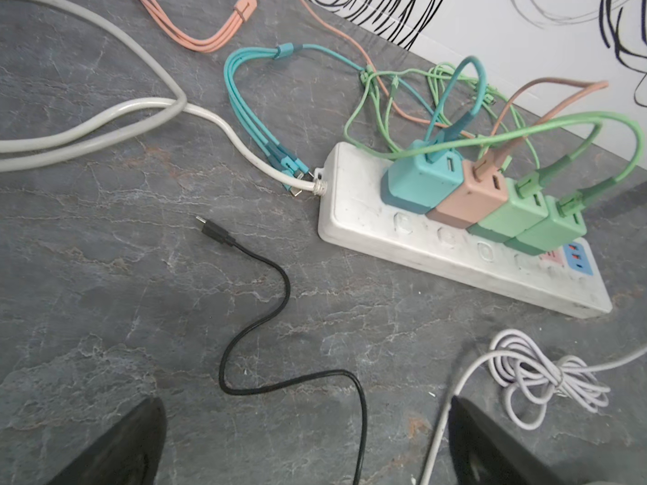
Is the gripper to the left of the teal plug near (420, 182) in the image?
Yes.
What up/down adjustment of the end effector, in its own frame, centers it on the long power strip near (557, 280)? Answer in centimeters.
down: 7.2
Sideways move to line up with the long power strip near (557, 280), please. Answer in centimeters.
right: 23.4
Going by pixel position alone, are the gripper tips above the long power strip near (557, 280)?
No.
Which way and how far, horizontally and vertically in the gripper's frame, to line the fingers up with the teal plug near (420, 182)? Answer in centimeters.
right: 8.3, then up: 2.4
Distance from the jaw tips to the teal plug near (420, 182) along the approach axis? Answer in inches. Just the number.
5.7
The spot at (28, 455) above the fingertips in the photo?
No.
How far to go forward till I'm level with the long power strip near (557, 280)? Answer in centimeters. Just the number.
17.0
